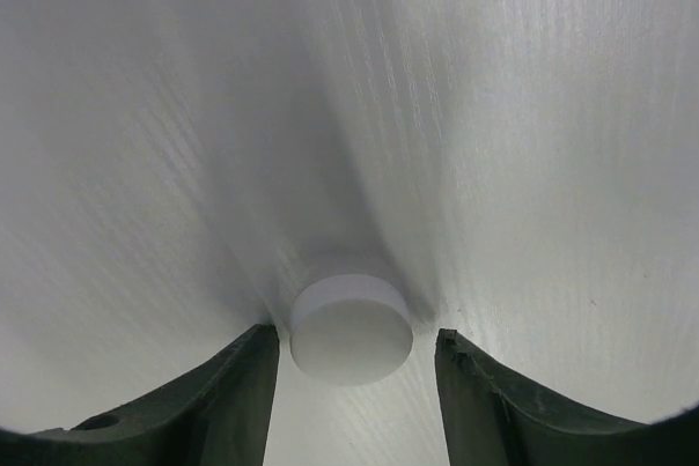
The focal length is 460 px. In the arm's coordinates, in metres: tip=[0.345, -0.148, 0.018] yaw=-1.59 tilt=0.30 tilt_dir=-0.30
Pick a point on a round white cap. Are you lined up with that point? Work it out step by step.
Round white cap: at (350, 328)
Spot straight below the gripper: (355, 335)
Gap right in the picture ≈ -0.002 m
Gap up in the picture ≈ 0.011 m
Picture right, in the arm's axes = (cos(yaw), sin(yaw)) = (cos(-1.59), sin(-1.59)) = (-0.019, -1.000)
Picture up, in the arm's axes = (-sin(yaw), cos(yaw)) = (1.000, -0.019)
Move = gap right × picture right + gap up × picture up = -0.002 × (-0.019, -1.000) + 0.011 × (1.000, -0.019) = (0.011, 0.002) m
Goal = tip + move = (0.345, -0.148) + (0.011, 0.002) = (0.356, -0.146) m
Length of the move = √(0.011² + 0.002²) = 0.011 m
Lined up (within 0.02 m)? 0.011 < 0.02, so yes
